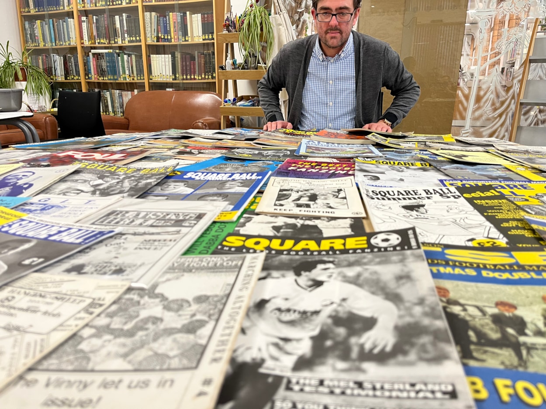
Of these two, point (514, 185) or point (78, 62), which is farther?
point (78, 62)

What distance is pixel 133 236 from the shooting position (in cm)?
44

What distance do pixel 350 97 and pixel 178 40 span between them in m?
2.54

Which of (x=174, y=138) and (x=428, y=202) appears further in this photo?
(x=174, y=138)

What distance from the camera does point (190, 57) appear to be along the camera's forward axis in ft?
11.8

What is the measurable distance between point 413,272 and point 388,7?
10.4 ft

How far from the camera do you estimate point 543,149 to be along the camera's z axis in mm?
1082

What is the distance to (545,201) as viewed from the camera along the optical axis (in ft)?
1.90

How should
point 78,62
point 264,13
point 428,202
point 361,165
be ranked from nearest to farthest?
point 428,202, point 361,165, point 264,13, point 78,62

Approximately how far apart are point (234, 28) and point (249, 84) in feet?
1.43

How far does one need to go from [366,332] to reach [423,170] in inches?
24.8

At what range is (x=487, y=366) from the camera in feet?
0.79

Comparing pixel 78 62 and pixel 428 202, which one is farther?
pixel 78 62

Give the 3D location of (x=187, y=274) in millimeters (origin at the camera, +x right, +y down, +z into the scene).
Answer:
(-82, 68, 343)

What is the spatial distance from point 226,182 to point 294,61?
1334mm

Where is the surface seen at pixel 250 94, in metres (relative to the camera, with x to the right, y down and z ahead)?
(-0.19, -0.91, 2.95)

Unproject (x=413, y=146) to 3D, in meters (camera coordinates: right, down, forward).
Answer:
(0.44, -0.18, 1.10)

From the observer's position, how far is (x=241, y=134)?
130 centimetres

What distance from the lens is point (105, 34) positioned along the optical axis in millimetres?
3799

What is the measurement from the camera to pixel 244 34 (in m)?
2.48

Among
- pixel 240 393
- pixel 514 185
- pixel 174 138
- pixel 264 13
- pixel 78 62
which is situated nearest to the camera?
pixel 240 393

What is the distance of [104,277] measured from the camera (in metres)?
0.34

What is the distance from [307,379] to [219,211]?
0.32m
